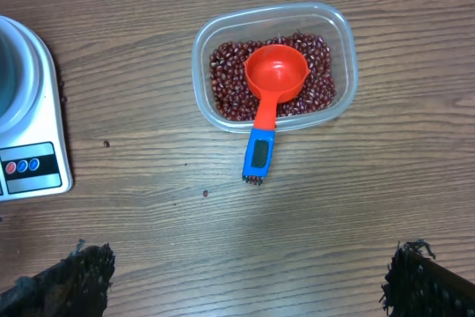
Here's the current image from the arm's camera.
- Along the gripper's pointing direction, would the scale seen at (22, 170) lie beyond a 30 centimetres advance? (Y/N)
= N
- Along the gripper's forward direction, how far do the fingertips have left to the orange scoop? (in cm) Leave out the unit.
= 25.5
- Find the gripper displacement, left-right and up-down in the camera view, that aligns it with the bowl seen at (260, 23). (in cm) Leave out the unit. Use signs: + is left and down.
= [-0.6, -7.5]
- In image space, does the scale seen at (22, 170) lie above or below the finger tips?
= above
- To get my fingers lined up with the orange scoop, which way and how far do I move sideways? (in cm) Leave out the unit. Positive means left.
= -2.4
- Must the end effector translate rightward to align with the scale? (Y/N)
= N
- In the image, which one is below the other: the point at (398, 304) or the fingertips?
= the point at (398, 304)
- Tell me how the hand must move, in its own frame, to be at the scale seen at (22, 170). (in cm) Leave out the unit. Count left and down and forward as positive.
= [27.9, 8.4, 22.8]
